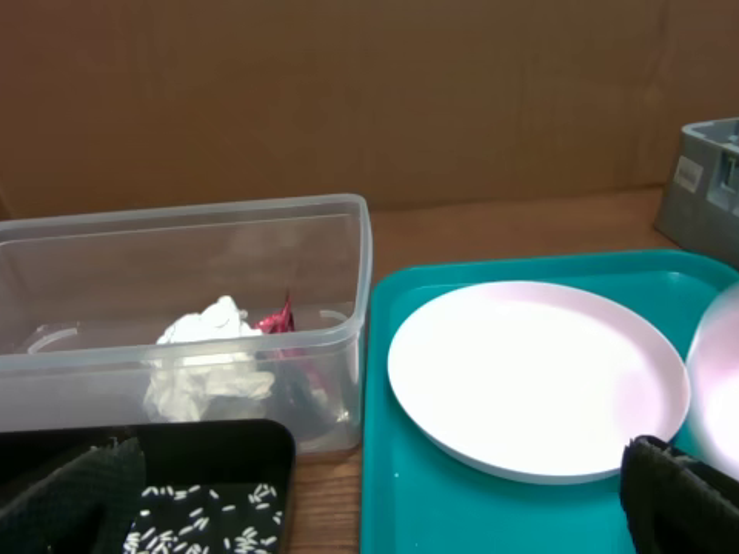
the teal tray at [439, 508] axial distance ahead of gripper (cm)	11
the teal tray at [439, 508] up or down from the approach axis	down
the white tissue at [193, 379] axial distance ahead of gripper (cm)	13
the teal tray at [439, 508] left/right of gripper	right
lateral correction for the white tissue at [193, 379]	left
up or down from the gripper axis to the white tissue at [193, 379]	down
